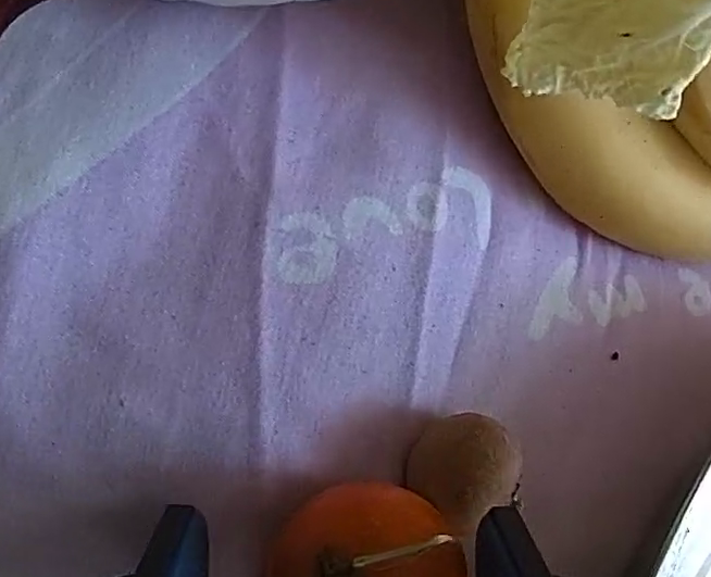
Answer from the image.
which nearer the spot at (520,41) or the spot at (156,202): The spot at (520,41)
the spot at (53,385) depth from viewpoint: 11 cm
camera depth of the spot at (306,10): 14 cm
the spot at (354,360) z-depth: 14 cm
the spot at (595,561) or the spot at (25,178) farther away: The spot at (595,561)
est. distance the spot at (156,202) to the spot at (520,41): 7 cm
